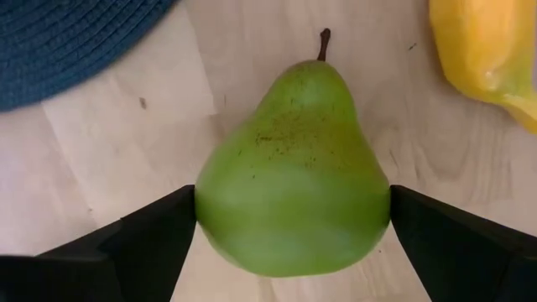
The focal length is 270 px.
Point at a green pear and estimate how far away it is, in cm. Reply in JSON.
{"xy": [294, 188], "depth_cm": 8.5}
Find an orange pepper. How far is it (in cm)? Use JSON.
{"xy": [483, 28], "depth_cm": 9.7}
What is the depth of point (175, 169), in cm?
14.9
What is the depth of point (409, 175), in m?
0.14
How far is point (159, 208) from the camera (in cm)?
8.4
